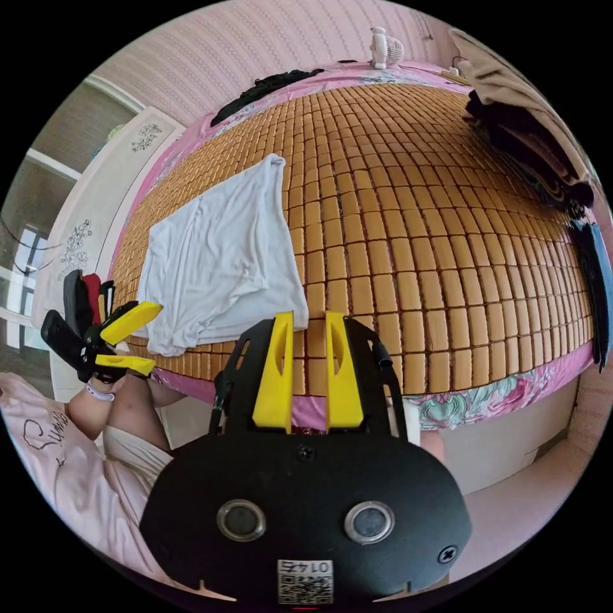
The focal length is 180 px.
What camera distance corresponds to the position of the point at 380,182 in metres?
0.20

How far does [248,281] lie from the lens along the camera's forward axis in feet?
0.79

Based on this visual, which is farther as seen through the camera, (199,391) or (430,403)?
(199,391)

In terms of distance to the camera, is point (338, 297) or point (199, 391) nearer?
point (338, 297)

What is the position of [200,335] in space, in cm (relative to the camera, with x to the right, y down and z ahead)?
(-17.6, 3.9, 26.0)

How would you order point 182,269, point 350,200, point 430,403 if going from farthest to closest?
point 182,269 → point 350,200 → point 430,403

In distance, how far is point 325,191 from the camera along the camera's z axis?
0.23m

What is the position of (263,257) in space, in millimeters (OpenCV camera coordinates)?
(-62, -76, 238)

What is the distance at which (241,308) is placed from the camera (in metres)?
0.24

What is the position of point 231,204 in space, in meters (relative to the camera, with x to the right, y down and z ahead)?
(-0.152, -0.214, 0.300)

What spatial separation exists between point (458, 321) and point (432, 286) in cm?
4.7

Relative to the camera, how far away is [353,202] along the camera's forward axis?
206 millimetres

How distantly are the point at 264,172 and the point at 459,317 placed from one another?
403mm

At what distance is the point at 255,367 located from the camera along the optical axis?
0.255ft

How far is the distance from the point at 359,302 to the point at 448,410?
160 mm

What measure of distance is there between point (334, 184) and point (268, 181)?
0.14m

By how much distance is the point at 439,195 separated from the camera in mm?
169

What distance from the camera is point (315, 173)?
0.24 m

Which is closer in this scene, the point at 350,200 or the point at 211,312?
the point at 350,200

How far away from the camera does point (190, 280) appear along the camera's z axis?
294 mm

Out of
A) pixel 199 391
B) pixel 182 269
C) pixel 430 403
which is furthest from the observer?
pixel 182 269

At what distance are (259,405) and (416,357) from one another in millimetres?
158

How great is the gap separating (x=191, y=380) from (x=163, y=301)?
0.19 m
